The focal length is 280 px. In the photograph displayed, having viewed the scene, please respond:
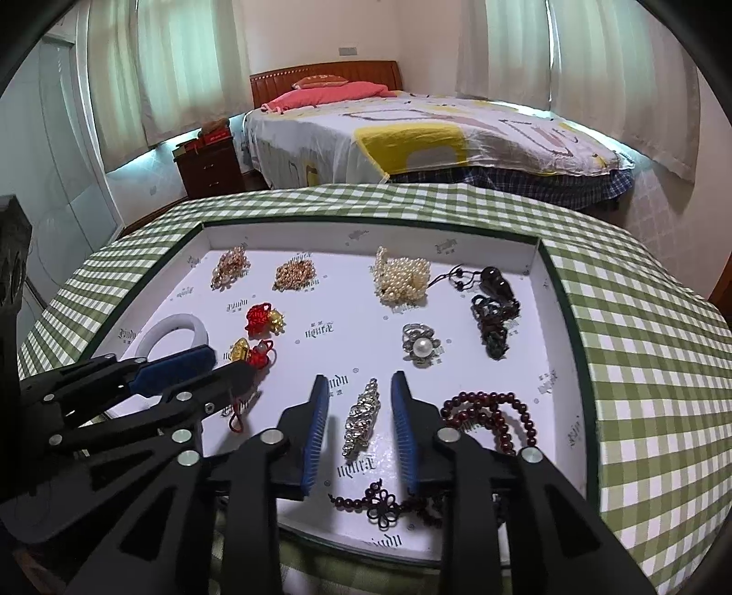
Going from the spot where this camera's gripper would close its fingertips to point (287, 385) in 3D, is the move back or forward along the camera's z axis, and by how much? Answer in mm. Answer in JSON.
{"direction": "forward", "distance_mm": 26}

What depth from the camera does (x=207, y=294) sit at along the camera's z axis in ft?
0.729

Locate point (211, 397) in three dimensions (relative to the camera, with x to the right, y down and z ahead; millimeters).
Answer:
(-61, 34, 102)

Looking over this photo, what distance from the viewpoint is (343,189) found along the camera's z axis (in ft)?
1.235

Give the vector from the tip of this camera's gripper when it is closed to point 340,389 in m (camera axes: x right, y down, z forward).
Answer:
(-0.011, 0.005, 0.021)

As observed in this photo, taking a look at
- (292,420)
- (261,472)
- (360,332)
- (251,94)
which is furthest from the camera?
(251,94)

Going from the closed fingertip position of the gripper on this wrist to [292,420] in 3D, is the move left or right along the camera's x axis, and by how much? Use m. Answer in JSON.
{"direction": "left", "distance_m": 0.024}

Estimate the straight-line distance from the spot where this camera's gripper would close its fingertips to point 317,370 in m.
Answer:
0.040

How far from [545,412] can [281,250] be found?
0.813 feet

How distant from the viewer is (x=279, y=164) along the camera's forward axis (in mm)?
875

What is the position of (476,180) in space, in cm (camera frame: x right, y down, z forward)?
(23.1, -26.2, 46.7)

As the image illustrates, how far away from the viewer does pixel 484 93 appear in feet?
4.109

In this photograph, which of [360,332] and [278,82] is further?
[278,82]

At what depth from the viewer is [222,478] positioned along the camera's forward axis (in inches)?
2.40

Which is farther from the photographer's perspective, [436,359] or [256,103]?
[256,103]

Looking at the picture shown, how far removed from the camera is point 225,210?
355 mm

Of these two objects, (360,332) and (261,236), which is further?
(261,236)

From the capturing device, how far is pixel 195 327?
7.25 inches

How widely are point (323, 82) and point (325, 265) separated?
2.115 metres

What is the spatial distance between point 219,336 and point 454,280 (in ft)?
0.581

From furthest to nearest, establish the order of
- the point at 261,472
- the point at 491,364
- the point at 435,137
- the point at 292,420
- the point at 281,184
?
the point at 281,184, the point at 435,137, the point at 491,364, the point at 292,420, the point at 261,472

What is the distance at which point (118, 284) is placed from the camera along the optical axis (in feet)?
0.883

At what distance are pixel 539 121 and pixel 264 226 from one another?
1.257m

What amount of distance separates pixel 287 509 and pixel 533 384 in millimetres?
147

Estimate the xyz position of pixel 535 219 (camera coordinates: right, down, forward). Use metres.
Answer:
(0.242, -0.129, 0.312)

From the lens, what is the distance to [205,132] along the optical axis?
1495mm

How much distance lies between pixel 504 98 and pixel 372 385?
1.887 m
